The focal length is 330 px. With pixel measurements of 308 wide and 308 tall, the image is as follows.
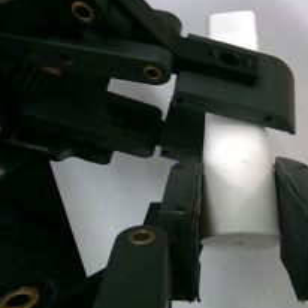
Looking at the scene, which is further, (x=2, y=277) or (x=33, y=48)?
(x=2, y=277)

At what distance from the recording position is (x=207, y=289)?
0.515 ft

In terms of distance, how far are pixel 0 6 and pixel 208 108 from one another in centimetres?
5.7

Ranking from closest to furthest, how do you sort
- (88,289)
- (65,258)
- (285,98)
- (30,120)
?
(88,289), (285,98), (30,120), (65,258)

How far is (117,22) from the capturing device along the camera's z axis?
0.092 m

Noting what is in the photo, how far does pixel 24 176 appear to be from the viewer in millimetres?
370

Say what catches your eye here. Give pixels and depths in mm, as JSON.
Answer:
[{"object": "tube", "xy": [232, 178], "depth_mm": 83}]

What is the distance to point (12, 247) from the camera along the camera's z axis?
25.9cm

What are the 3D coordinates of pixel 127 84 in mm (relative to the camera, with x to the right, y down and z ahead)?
(-16, -46, 223)

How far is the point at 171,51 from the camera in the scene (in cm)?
9.5

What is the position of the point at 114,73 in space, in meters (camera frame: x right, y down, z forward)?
(-0.011, -0.023, 0.098)

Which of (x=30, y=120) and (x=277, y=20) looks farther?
(x=277, y=20)

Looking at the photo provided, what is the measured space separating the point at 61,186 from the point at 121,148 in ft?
0.324

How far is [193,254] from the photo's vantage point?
0.067 metres

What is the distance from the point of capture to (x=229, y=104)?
0.084 m

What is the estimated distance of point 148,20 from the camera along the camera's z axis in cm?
9.1

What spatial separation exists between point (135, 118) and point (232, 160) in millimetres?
62
